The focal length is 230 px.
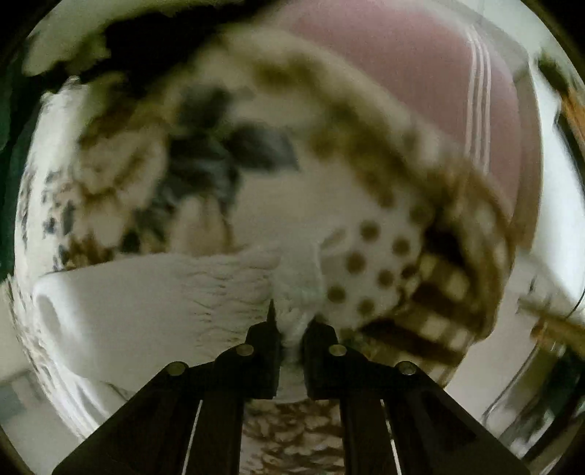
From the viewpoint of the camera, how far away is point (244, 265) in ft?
0.375

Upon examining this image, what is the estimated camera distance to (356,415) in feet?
0.154

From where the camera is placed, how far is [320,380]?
0.068 m

